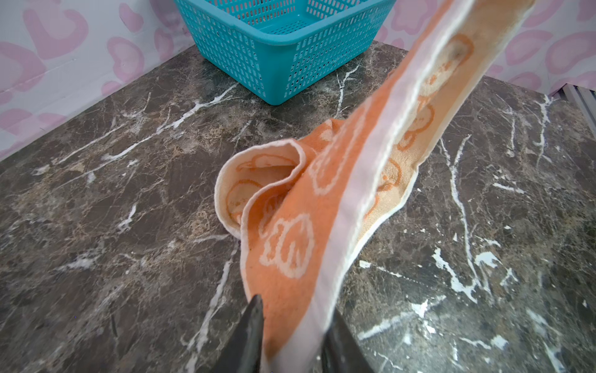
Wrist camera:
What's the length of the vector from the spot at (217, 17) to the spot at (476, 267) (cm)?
Around 36.7 centimetres, point to point.
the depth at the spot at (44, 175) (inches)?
9.1 inches.
